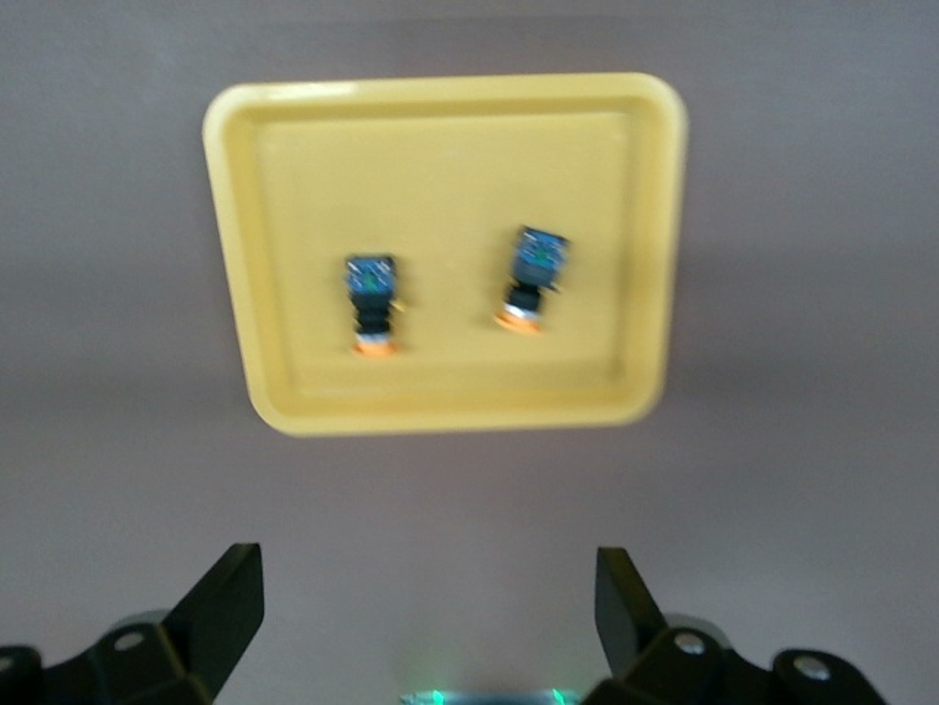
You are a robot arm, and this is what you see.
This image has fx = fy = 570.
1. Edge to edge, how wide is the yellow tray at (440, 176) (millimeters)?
Around 348 millimeters across.
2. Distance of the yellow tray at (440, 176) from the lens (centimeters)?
43.4 centimeters, roughly.
